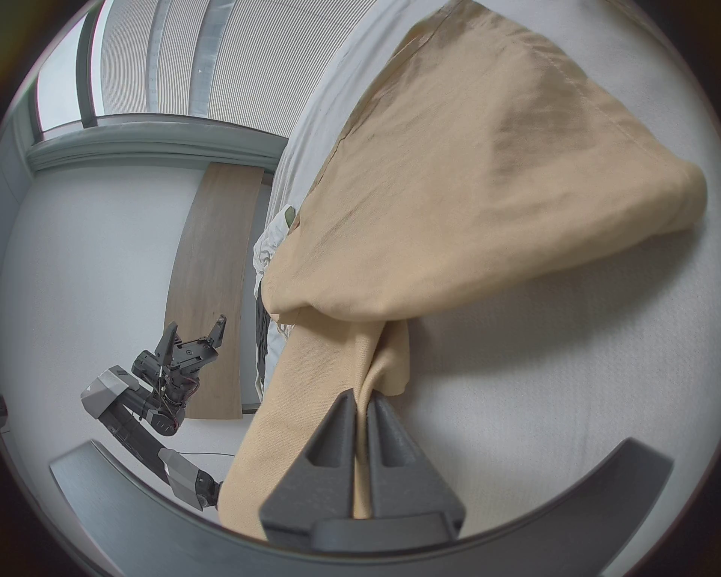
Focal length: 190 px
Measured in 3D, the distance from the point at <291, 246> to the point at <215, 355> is 0.249 m.
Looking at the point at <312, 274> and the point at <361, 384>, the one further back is the point at <312, 274>.
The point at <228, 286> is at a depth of 0.873 m.
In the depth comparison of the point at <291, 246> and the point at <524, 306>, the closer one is the point at <524, 306>.
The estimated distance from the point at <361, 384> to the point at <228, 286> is 1.040 m.
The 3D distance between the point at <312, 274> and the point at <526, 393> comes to 0.117 m.
